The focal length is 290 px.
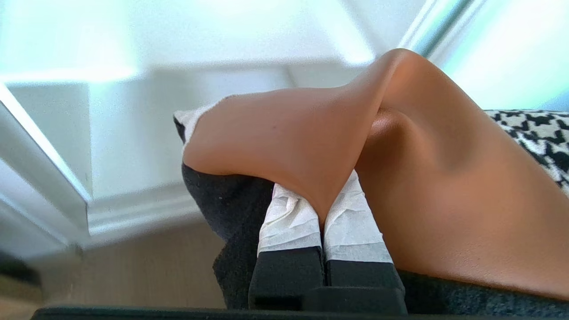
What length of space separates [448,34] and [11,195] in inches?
33.47

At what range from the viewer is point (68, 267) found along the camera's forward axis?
76.0 cm

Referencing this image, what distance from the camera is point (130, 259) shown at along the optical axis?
80.8 centimetres

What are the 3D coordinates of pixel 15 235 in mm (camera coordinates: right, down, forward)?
(-554, 147, 585)

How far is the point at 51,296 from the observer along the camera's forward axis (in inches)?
28.17

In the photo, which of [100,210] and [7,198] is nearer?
[7,198]

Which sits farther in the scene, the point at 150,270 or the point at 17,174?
the point at 150,270

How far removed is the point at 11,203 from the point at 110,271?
1.116ft

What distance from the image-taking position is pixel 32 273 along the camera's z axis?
70.8 cm

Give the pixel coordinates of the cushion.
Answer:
(311, 133)

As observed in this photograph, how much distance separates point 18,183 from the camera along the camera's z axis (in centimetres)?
52.5

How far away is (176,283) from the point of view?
785 mm

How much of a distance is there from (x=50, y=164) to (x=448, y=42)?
857 mm

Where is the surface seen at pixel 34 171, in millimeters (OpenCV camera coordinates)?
(-509, 15, 578)

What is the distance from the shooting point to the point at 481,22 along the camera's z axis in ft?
1.726

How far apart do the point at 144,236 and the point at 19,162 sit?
39.3cm

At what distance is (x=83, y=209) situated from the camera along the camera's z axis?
0.759 meters
